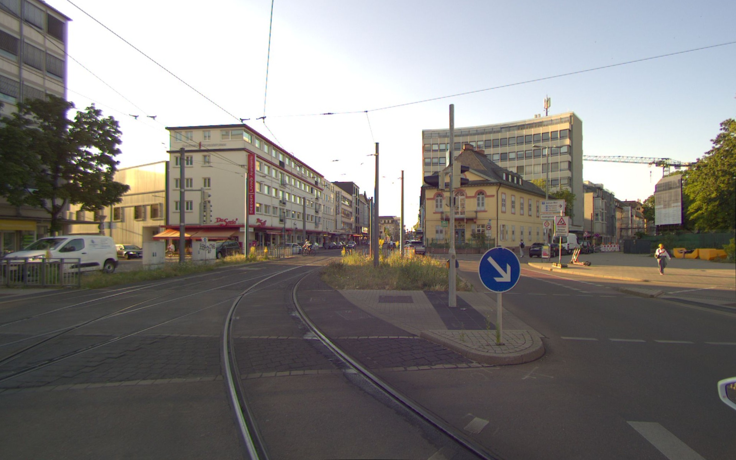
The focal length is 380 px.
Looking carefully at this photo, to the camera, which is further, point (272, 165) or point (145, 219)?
point (272, 165)

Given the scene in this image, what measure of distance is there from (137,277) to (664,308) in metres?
17.0

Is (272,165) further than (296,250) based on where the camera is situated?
Yes

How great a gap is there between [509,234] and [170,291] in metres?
49.4

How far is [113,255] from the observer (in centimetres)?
1828

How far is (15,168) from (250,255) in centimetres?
1388

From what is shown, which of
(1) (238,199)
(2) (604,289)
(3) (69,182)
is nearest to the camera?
(2) (604,289)

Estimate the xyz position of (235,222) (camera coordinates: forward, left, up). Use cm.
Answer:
(4618, 1652, 125)

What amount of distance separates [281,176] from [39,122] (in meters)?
35.0

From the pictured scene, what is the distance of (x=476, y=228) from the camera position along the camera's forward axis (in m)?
51.4

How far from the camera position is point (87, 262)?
17062 mm

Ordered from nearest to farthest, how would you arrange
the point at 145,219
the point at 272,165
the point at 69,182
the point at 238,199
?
the point at 69,182 < the point at 238,199 < the point at 145,219 < the point at 272,165

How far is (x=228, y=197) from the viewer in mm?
48116

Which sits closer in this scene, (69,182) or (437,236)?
(69,182)

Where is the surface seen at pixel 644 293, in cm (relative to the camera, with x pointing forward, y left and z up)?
(1125, -817, -172)

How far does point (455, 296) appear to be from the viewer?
9839mm

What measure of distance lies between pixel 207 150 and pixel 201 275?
120ft

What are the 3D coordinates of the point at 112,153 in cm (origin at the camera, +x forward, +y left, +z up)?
(2770, 1893, 560)

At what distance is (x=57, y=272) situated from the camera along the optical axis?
515 inches

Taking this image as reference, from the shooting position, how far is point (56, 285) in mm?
12138

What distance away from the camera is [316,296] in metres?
10.3

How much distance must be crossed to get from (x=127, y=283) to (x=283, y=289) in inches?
243

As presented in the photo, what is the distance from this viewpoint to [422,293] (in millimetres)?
10736
